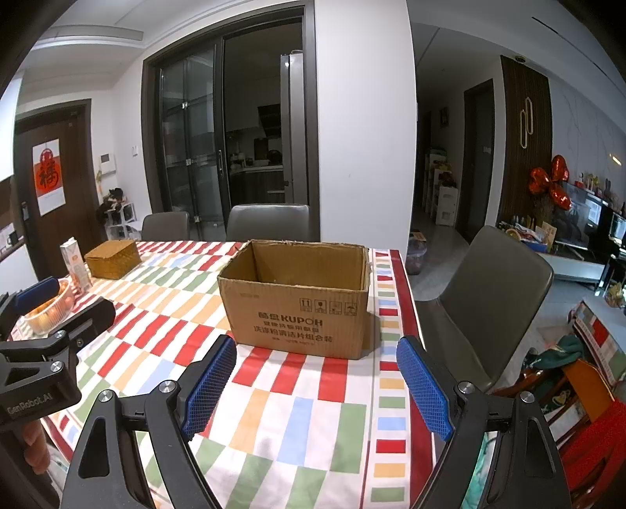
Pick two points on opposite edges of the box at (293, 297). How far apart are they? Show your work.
Actual size ~ 20.1 cm
Edges: (291, 351), (296, 242)
Size in the image = sqrt((296 - 291)**2 + (351 - 242)**2) = 109 px
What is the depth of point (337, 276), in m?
0.471
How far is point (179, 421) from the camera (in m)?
0.062
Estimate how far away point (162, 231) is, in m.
0.973
